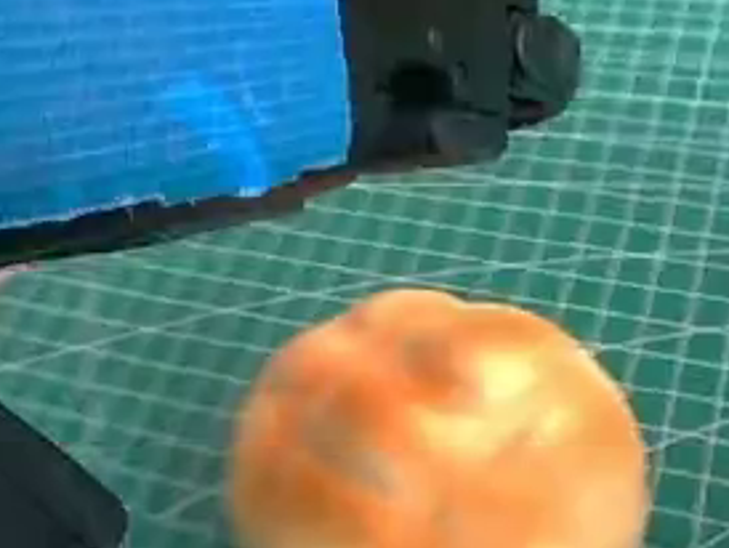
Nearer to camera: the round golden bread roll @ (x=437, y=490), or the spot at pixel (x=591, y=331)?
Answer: round golden bread roll @ (x=437, y=490)
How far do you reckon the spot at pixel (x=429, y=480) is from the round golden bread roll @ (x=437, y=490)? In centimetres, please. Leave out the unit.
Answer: 0.2
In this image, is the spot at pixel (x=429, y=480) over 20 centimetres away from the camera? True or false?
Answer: false
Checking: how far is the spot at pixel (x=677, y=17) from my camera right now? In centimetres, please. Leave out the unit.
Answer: 31.4
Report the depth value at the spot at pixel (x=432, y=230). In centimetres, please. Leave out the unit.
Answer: 26.8
